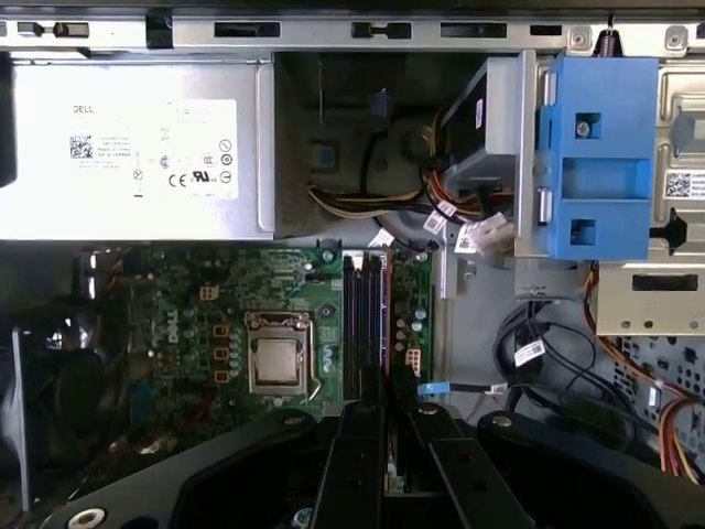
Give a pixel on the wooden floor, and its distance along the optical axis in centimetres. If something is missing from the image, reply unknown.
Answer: unknown
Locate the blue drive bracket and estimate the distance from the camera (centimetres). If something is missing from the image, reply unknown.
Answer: (595,153), 18 cm
